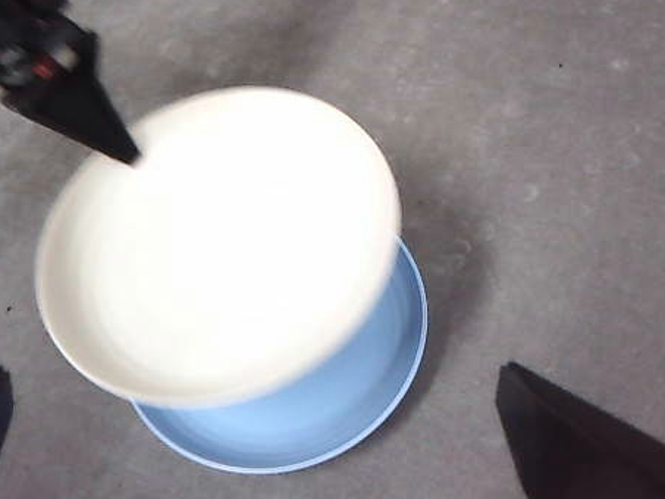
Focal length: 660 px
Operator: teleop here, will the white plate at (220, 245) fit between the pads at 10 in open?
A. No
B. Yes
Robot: B
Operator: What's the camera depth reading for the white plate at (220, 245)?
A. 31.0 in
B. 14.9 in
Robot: B
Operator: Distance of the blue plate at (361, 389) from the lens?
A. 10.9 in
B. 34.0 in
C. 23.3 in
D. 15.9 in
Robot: D
